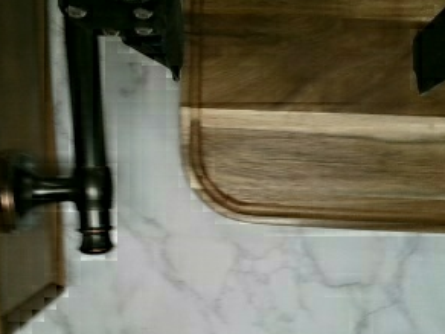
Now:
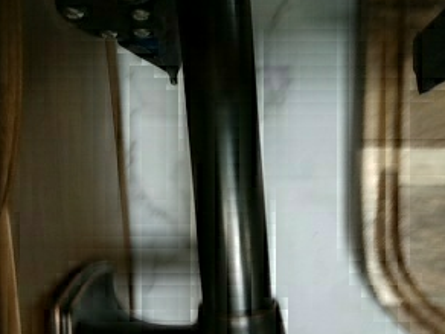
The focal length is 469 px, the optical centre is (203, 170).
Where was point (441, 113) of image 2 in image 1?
[221, 90]
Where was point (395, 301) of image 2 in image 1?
[200, 187]
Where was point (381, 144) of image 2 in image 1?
[191, 106]
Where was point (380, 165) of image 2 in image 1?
[190, 117]
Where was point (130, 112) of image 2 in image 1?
[60, 88]
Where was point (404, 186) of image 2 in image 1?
[203, 128]
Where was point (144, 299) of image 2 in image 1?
hidden
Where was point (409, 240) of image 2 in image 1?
[206, 156]
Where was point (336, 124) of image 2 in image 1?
[173, 97]
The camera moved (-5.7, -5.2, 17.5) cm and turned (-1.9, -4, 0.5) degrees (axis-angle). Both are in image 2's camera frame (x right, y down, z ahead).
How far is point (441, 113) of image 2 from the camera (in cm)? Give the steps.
In image 1: (221, 90)
Lens distortion: small
With the camera's turn undone = (221, 90) rotated by (1.9, 4, -0.5) degrees = (253, 73)
Shift in x = 253 - 441 = -188 px
Pixels from centre = 253 - 203 = 50 px
Depth = (focal length × move right - pixels from centre × move ahead) / shift = (469 × (-5.7) - 50 × 17.5) / (-188) = (-2673.3 - 875) / (-188) = -3548.3 / (-188) = 18.9 cm
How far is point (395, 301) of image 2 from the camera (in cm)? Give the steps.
In image 1: (200, 187)
Lens distortion: small
With the camera's turn undone = (200, 187) rotated by (1.9, 4, -0.5) degrees = (233, 171)
Shift in x = 233 - 395 = -162 px
Pixels from centre = 233 - 203 = 30 px
Depth = (focal length × move right - pixels from centre × move ahead) / shift = (469 × (-5.7) - 30 × 17.5) / (-162) = (-2673.3 - 525) / (-162) = -3198.3 / (-162) = 19.7 cm
